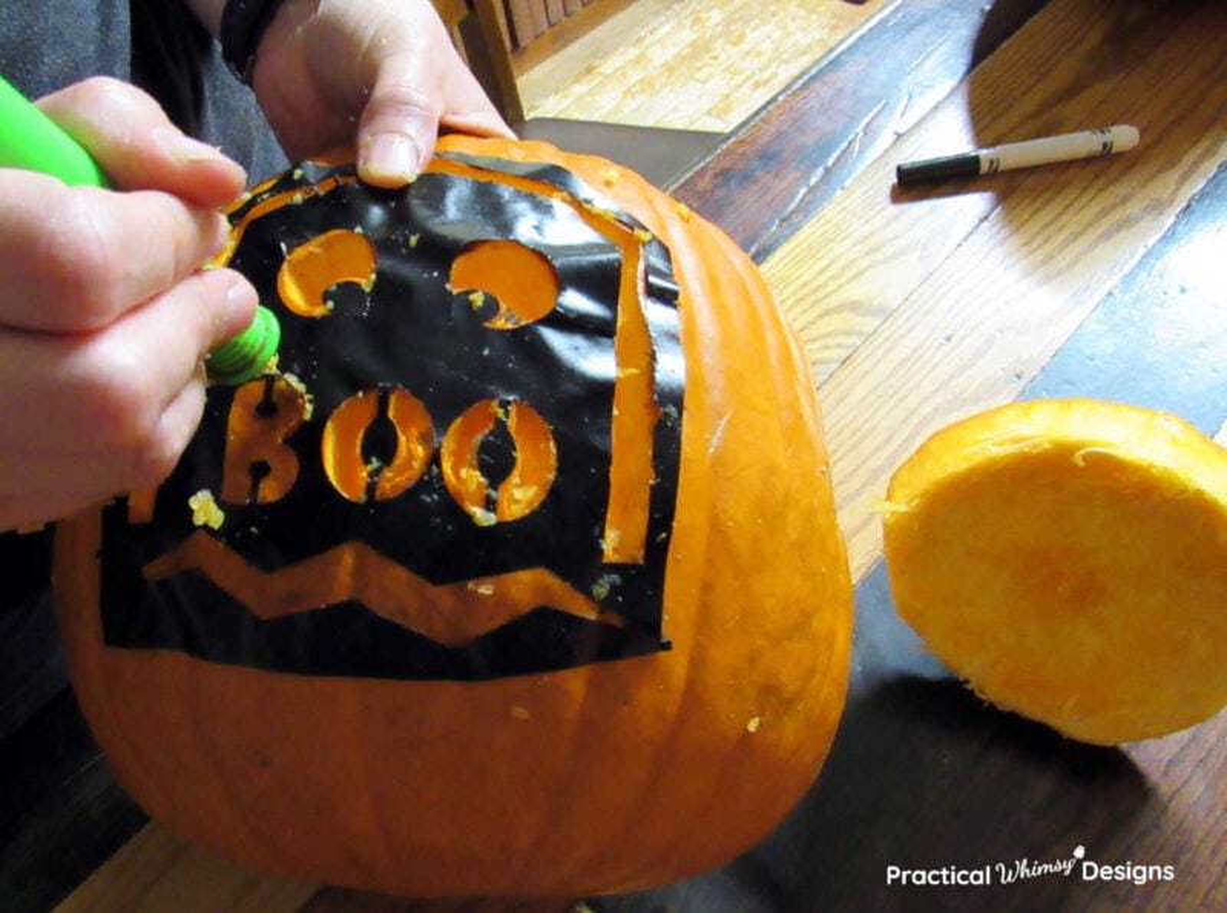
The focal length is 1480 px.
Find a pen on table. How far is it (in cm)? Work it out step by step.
Position in the image: (1020, 155)
Edge pixels: (894, 177), (1137, 134)
Apparent size = √((1137 − 894)² + (177 − 134)²) = 247 px
Real size ≈ 12.9 cm
Depth = focal length × real size / apparent size = 1480 × 12.9 / 247 = 77.3 cm
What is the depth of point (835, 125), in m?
0.83
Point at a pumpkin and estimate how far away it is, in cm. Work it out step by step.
Position in the image: (479, 548)
Edge pixels: (190, 837), (755, 272)
Apparent size = √((755 − 190)² + (837 − 272)²) = 799 px
Real size ≈ 25.5 cm
Depth = focal length × real size / apparent size = 1480 × 25.5 / 799 = 47.2 cm
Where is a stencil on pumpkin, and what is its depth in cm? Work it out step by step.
Position in the image: (430, 441)
Edge pixels: (204, 657), (646, 234)
Apparent size = √((646 − 204)² + (657 − 234)²) = 612 px
Real size ≈ 19.1 cm
Depth = focal length × real size / apparent size = 1480 × 19.1 / 612 = 46.2 cm
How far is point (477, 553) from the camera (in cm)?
44.9
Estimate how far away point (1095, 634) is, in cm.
55.2
